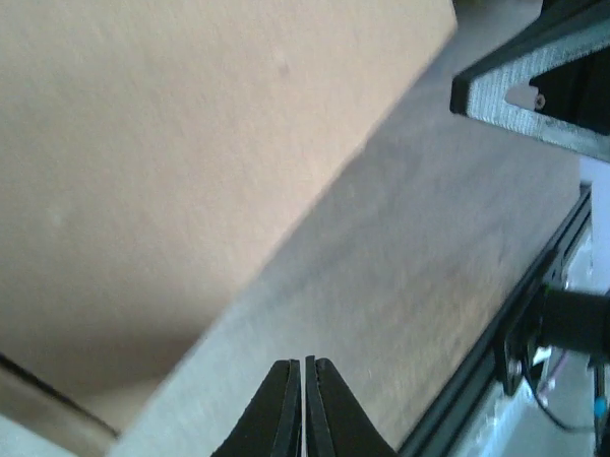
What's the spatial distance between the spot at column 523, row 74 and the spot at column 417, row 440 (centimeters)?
About 22.7 centimeters.

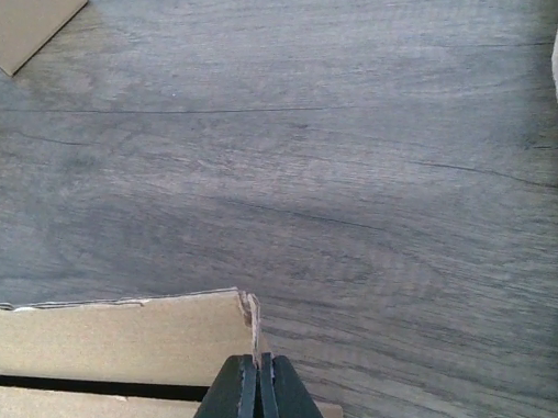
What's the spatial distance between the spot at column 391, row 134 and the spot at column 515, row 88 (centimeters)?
About 7.2 centimeters.

